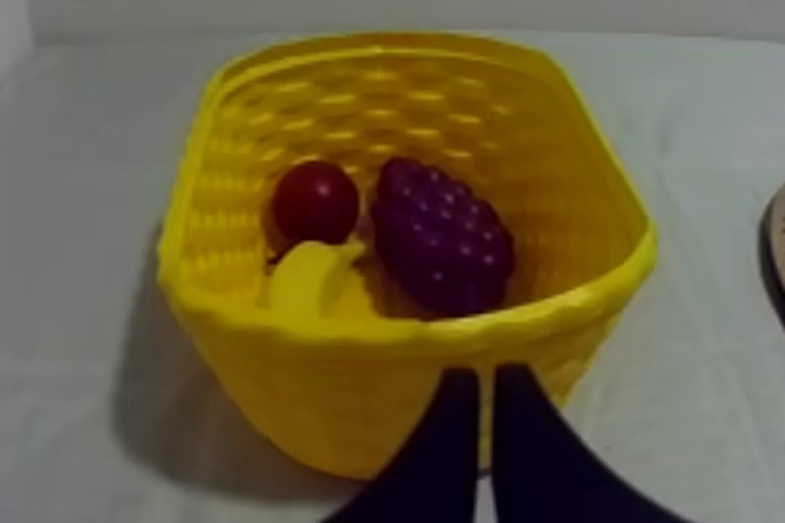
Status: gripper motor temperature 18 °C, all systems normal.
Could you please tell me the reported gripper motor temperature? 18 °C
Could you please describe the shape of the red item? The red item is round, like a small ball.
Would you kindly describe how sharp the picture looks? Soft and slightly blurry
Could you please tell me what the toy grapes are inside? A yellow basket
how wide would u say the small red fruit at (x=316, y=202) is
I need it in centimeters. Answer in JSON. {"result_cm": 4.8}
